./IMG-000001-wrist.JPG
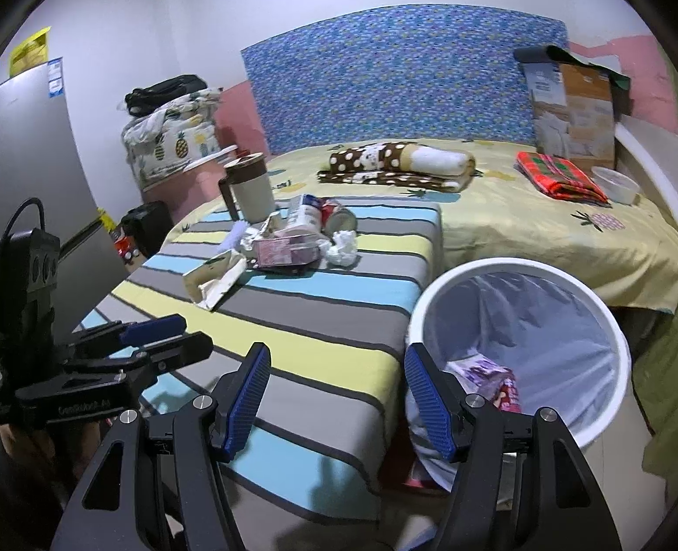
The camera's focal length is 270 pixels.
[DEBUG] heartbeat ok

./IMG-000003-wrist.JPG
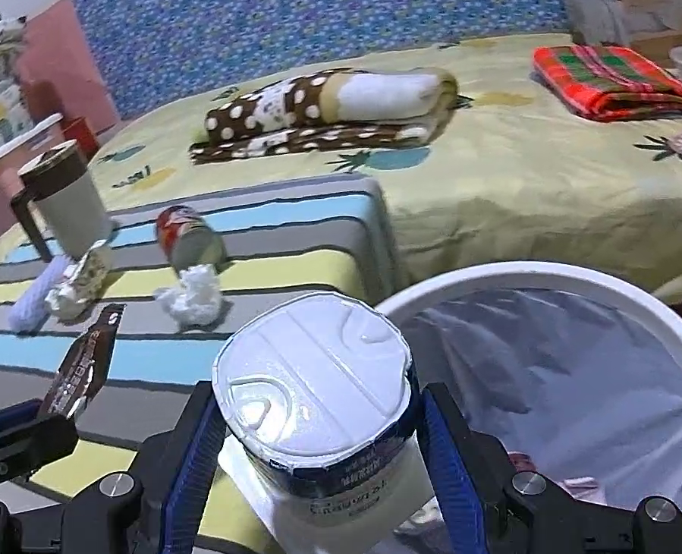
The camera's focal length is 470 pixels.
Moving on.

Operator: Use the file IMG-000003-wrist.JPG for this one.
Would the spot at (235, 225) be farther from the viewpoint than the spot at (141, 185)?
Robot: No
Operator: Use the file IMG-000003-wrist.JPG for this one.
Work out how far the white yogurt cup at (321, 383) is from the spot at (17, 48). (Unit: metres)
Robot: 1.595
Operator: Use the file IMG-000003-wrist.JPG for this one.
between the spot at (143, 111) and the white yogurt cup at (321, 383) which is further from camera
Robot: spot at (143, 111)
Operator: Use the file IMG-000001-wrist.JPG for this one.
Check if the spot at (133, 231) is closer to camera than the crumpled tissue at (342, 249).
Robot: No
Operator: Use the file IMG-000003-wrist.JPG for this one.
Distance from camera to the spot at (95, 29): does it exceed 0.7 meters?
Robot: Yes
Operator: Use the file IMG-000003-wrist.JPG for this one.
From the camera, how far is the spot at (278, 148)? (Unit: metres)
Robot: 0.857
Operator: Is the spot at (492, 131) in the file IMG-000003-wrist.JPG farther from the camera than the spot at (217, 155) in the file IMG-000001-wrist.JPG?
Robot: No
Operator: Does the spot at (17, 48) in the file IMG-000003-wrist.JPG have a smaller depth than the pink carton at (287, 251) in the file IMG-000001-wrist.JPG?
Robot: No
